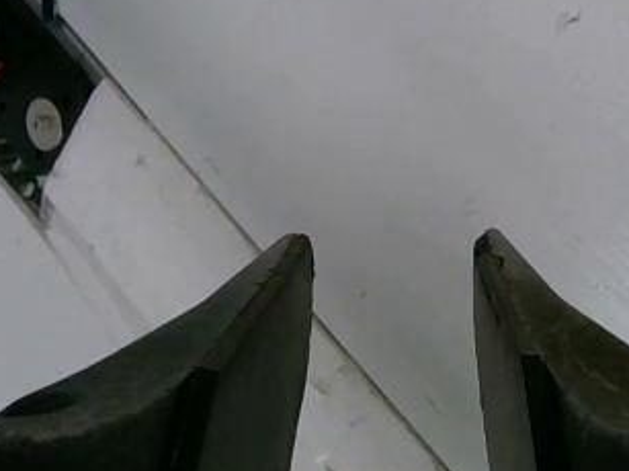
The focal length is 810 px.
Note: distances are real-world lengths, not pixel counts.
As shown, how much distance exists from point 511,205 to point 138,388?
0.254 meters

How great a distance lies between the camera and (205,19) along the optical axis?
0.394 m

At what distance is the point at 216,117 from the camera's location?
15.88 inches

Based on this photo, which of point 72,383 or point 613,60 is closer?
point 72,383

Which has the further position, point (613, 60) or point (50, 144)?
point (50, 144)

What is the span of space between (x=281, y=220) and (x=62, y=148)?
157mm

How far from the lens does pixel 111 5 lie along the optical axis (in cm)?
43.1

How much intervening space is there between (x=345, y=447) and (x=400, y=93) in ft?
0.554

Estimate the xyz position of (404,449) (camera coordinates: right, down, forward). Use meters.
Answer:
(0.041, 0.095, 0.373)

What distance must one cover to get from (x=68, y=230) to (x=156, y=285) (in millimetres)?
75

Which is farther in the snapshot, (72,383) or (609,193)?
(609,193)

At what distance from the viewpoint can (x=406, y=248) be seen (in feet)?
1.156

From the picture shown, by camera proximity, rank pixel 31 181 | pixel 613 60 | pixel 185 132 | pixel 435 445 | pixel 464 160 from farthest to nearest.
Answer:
pixel 31 181 → pixel 185 132 → pixel 435 445 → pixel 464 160 → pixel 613 60

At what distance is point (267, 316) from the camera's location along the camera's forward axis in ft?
0.350

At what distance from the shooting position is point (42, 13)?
0.462 meters

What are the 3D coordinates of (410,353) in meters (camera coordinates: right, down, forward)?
(0.043, 0.051, 0.362)

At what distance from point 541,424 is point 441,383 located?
0.298m

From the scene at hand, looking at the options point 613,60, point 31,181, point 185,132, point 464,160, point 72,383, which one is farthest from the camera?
point 31,181

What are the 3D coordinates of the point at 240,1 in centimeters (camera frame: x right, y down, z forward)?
(-3.4, -11.1, 37.9)

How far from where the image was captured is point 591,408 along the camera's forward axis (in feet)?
0.227

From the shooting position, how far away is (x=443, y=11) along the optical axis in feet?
1.041

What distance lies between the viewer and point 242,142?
0.396m

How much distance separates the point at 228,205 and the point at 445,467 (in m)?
0.160
